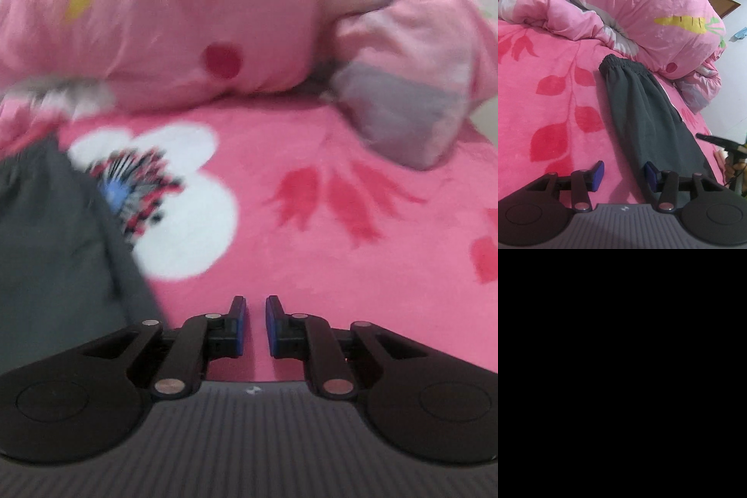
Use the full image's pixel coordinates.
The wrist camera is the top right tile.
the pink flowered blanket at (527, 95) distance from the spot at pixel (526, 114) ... 2.8 centimetres
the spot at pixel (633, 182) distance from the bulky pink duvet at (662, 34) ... 39.4 centimetres
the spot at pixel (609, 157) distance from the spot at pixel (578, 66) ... 17.5 centimetres
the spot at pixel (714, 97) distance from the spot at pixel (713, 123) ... 81.6 centimetres
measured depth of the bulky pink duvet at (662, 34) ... 34.7 centimetres
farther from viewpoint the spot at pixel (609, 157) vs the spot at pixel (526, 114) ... the spot at pixel (609, 157)
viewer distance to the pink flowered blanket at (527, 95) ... 14.8 centimetres
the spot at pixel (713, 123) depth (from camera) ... 115.0 centimetres
